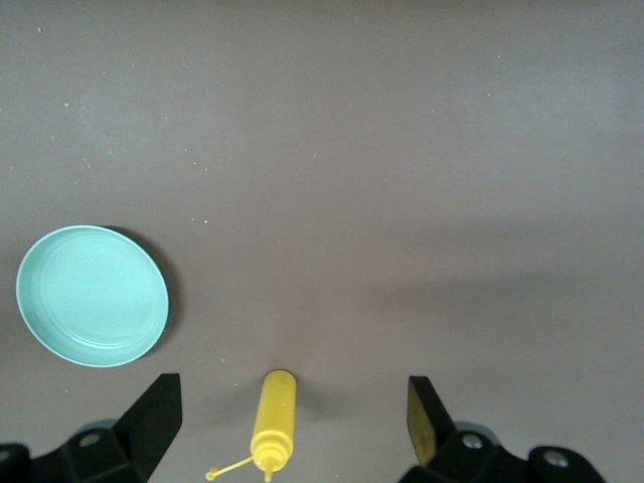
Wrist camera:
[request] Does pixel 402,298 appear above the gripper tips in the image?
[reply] yes
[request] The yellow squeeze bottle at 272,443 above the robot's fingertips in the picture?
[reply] no
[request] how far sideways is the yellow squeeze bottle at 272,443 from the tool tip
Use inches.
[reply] left 1.7
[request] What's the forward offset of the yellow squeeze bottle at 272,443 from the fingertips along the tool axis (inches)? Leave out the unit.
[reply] 9.0
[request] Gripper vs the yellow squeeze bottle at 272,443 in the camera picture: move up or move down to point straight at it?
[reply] down
